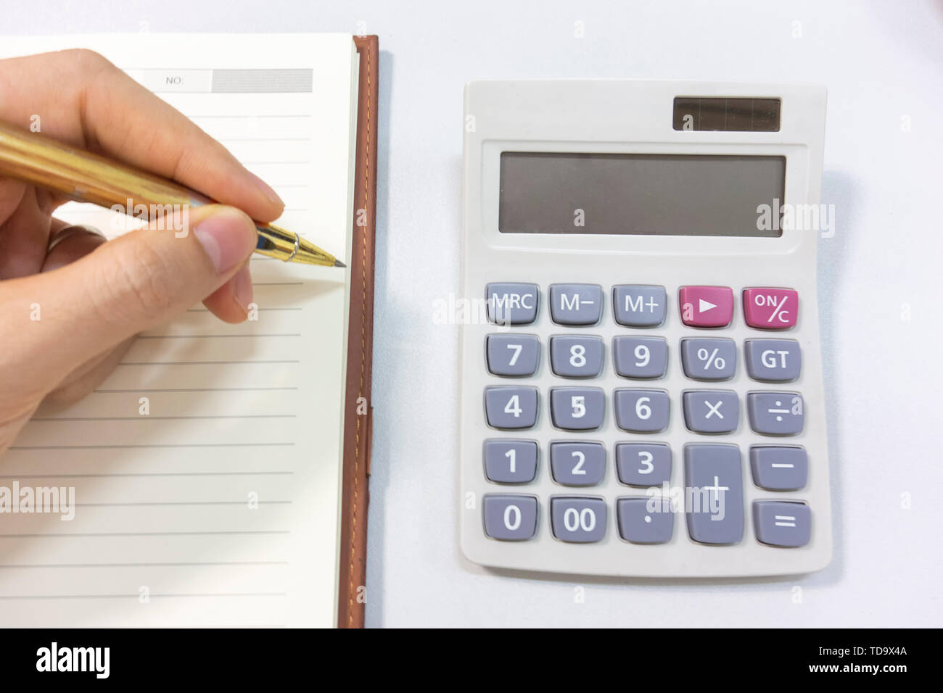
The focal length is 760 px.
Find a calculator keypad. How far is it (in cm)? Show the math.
Location: (644, 415)
Endpoints: (486, 395), (800, 432)
Size in pixels = sqrt((800 - 486)^2 + (432 - 395)^2) = 316 px
Actual size: about 8.8 cm
Depth = focal length * actual size / size in pixels = 760 * 8.8 / 316 = 21.2 cm
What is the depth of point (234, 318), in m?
0.217
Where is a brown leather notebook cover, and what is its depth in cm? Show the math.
Location: (361, 347)
Endpoints: (352, 625), (371, 36)
Size in pixels = sqrt((371 - 352)^2 + (625 - 36)^2) = 589 px
Actual size: about 17.2 cm
Depth = focal length * actual size / size in pixels = 760 * 17.2 / 589 = 22.2 cm
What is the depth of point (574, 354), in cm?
21.3
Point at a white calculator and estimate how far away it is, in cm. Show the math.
Location: (644, 328)
Endpoints: (632, 83), (651, 573)
Size in pixels = sqrt((651 - 632)^2 + (573 - 83)^2) = 490 px
Actual size: about 13.9 cm
Depth = focal length * actual size / size in pixels = 760 * 13.9 / 490 = 21.6 cm
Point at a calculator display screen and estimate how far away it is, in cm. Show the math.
Location: (640, 194)
Endpoints: (500, 191), (781, 197)
Size in pixels = sqrt((781 - 500)^2 + (197 - 191)^2) = 281 px
Actual size: about 8.1 cm
Depth = focal length * actual size / size in pixels = 760 * 8.1 / 281 = 21.9 cm
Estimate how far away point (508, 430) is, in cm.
21.2
